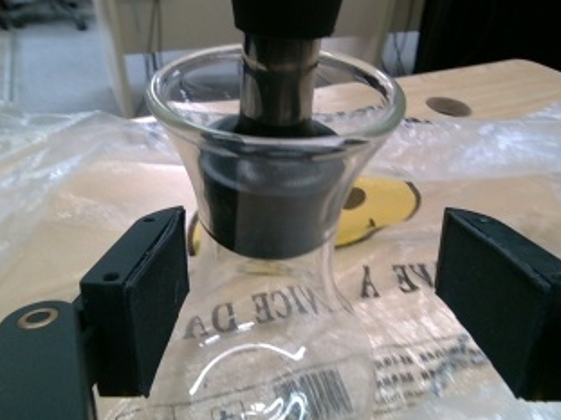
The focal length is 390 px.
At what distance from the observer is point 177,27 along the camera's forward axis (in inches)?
60.08

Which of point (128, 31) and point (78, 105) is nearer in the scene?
point (128, 31)

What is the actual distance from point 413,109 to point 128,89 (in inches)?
60.40

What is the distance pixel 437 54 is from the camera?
1.417 m

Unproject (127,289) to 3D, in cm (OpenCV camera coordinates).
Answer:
(-2.6, 1.4, 6.7)

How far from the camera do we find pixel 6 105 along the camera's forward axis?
14.8cm

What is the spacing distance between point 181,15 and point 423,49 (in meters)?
0.927

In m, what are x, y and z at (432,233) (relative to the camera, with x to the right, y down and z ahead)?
(0.097, 0.015, 0.251)

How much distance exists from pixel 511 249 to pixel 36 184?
163 mm

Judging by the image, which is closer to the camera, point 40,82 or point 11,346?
point 11,346

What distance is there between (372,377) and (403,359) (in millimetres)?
21

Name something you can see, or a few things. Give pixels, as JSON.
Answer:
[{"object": "clear glass bottle", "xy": [275, 291]}, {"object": "black stopper", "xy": [278, 47]}]

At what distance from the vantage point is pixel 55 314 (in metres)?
0.065

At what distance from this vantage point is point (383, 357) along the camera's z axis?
189 mm

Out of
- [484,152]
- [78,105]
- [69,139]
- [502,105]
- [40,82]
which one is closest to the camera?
[69,139]

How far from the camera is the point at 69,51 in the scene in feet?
7.258

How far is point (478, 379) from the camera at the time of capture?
7.23 inches

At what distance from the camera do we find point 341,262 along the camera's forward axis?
0.752 ft
